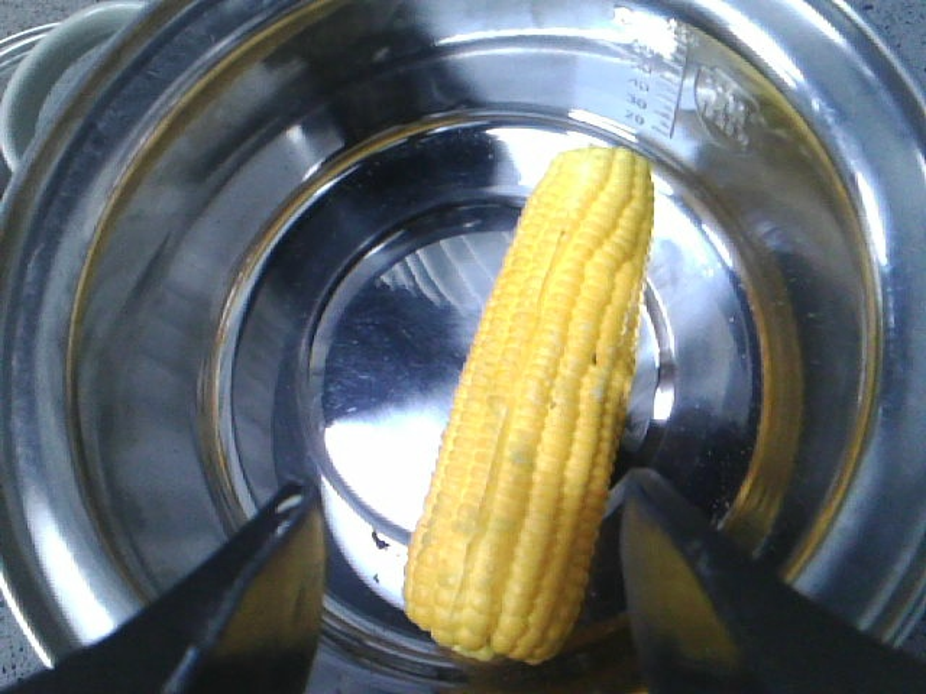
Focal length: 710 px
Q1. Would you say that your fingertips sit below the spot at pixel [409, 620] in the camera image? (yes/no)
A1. no

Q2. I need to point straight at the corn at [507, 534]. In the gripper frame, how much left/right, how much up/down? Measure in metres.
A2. right by 0.01 metres, down by 0.04 metres

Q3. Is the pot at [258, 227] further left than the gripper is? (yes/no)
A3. yes

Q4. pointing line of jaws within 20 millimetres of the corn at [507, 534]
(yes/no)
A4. no

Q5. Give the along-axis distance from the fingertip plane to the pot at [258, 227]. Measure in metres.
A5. 0.15 metres

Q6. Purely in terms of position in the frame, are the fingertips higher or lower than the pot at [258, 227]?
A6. lower

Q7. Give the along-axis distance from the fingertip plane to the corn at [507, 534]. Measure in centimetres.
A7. 5 centimetres

